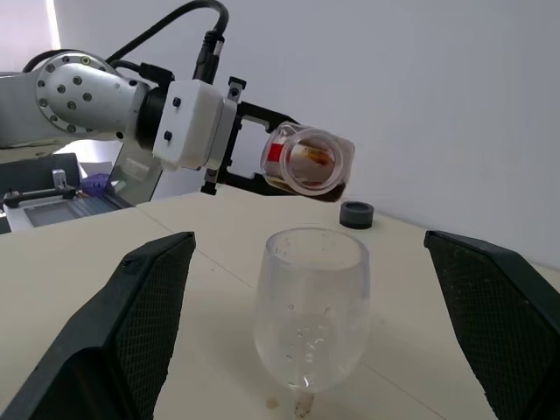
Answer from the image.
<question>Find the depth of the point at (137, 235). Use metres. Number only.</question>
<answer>0.578</answer>
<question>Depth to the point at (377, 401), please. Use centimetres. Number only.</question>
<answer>27.9</answer>
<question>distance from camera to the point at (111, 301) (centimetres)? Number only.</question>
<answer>6.4</answer>
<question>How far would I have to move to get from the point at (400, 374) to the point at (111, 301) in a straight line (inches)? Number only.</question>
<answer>12.1</answer>
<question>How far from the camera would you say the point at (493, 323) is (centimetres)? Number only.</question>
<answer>7.1</answer>
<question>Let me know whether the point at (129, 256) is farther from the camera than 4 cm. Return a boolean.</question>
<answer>True</answer>
